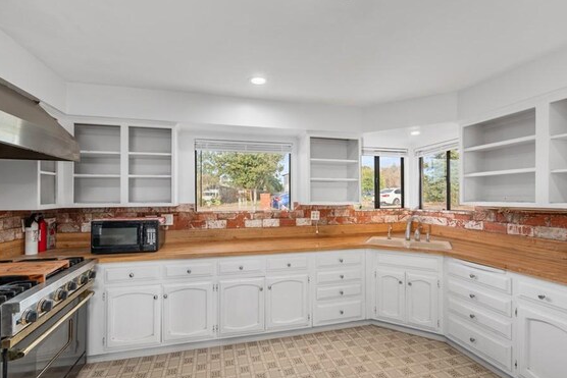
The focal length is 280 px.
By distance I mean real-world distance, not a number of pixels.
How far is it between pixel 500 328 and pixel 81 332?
3199 mm

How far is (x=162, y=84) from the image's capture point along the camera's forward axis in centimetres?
264

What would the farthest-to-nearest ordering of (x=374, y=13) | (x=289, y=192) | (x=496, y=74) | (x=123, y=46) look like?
(x=289, y=192) > (x=496, y=74) > (x=123, y=46) > (x=374, y=13)

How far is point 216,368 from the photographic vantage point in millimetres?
2235

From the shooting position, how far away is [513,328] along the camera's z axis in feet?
6.86

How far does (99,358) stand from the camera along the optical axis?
2292 millimetres

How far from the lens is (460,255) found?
2.54 meters

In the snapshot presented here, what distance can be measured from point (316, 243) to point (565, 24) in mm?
2450

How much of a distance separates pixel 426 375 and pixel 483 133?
239 centimetres

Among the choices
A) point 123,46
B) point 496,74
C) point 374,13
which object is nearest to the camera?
point 374,13

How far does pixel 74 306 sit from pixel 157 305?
64cm

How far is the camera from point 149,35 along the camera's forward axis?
6.08ft

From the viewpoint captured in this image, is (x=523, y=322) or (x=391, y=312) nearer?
(x=523, y=322)

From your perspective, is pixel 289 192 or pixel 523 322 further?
pixel 289 192

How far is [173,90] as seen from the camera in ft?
9.20

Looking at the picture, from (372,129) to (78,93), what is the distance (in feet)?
10.0

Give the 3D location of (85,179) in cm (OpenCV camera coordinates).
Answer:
(-198, -9, 276)

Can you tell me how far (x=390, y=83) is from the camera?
2.71 meters

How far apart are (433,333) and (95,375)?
2.98 m

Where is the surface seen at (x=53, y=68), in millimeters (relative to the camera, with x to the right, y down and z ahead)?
(-1889, -984, 2297)

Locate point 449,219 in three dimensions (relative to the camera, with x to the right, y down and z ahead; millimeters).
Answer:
(1984, 374, 3476)

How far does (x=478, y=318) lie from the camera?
7.70 feet

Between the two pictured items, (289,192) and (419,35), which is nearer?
(419,35)
